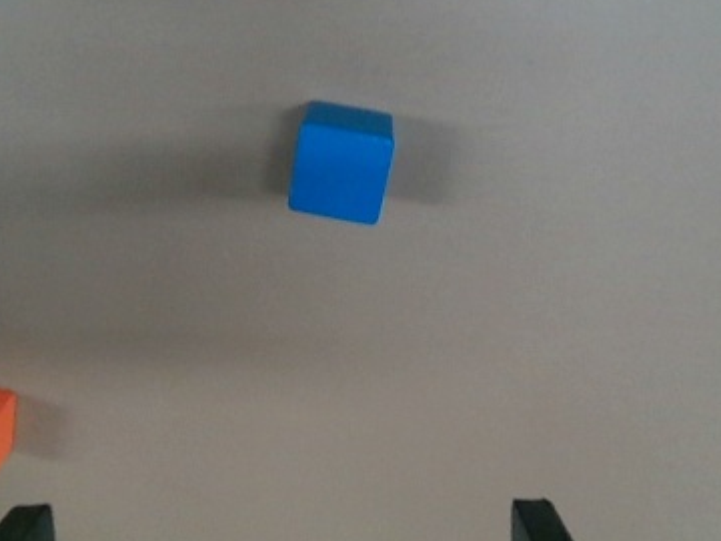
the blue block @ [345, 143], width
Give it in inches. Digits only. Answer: 1.9
